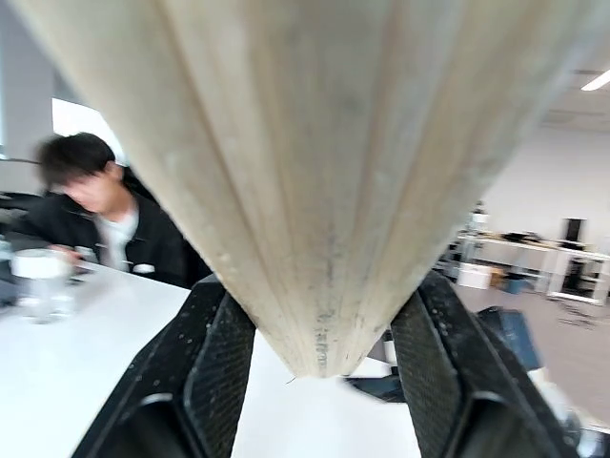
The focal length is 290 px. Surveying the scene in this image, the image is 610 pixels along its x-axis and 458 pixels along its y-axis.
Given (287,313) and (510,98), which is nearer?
(510,98)

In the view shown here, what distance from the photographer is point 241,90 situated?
34mm

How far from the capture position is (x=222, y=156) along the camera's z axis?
0.040 m

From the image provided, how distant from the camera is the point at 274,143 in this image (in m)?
0.038

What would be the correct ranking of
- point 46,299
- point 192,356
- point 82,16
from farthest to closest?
point 46,299 → point 192,356 → point 82,16

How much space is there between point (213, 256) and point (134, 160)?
0.066 feet

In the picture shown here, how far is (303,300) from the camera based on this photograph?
0.062 meters

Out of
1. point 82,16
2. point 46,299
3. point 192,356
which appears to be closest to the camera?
point 82,16

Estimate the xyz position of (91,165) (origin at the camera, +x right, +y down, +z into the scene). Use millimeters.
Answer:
(-625, -232, 817)

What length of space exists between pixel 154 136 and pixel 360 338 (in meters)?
0.070

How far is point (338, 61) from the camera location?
0.032 m

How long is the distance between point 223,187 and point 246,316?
0.137 ft

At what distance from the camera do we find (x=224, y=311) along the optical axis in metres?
0.064

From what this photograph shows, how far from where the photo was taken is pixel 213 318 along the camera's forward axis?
6.1cm

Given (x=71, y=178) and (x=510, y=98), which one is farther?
(x=71, y=178)

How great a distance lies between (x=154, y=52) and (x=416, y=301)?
0.064m

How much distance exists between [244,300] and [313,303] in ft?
0.052

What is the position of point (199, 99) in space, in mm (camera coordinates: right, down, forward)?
(-14, -18, 35)

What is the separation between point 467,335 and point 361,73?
51 millimetres

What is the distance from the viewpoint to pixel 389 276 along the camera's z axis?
0.191ft

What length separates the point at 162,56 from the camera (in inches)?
1.27

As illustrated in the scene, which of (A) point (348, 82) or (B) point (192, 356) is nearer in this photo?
(A) point (348, 82)

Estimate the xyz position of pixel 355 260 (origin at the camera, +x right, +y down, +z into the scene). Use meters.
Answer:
(0.008, 0.002, 0.054)
